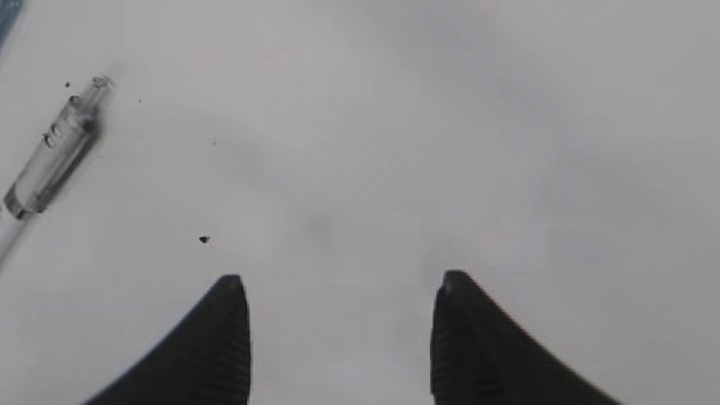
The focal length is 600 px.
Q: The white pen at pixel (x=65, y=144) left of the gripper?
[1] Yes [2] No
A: 1
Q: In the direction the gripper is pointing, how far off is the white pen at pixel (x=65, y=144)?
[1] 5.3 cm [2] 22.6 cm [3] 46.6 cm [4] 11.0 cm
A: 4
